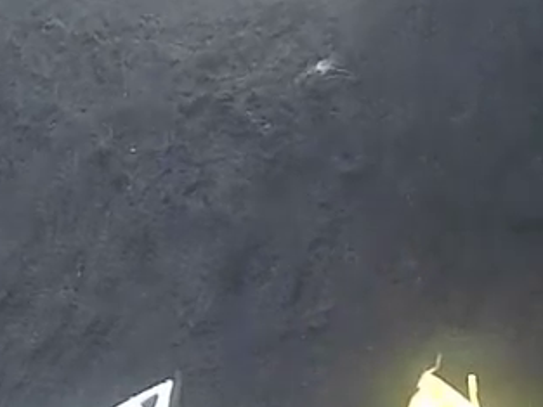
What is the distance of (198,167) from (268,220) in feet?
0.097

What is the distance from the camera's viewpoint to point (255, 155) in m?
0.253

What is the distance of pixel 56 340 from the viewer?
0.208 meters

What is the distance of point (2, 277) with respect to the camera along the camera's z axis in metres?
0.219

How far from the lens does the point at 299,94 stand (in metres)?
0.272

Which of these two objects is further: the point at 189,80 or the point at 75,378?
the point at 189,80

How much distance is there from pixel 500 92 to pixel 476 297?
0.088 meters

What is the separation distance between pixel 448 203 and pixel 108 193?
105 mm

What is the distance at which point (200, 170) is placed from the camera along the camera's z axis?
0.814ft

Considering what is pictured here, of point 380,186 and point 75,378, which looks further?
point 380,186

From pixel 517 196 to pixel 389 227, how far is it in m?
0.044

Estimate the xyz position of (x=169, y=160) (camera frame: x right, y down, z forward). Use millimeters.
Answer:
(-32, -14, 250)

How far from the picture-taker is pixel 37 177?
9.53 inches

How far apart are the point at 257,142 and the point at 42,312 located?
0.288 ft

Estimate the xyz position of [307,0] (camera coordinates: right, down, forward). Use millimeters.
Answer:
(14, -76, 304)

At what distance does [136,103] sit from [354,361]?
0.378 feet

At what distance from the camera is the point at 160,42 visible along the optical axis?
28.3 cm

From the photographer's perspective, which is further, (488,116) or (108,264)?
(488,116)

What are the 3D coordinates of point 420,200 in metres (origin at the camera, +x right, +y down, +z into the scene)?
(0.046, -0.001, 0.247)

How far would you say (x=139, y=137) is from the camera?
10.04 inches

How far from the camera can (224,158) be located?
252 mm
